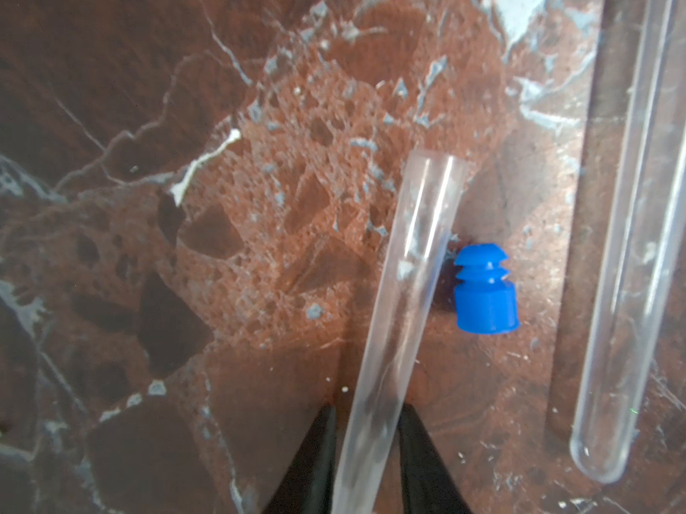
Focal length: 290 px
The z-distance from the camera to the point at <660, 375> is 8.3 centimetres.
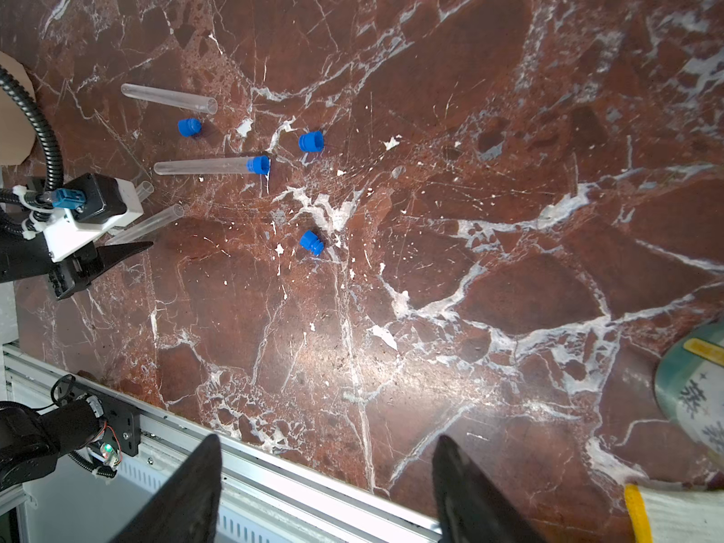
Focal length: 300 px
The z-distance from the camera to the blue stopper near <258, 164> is 29.0 centimetres.
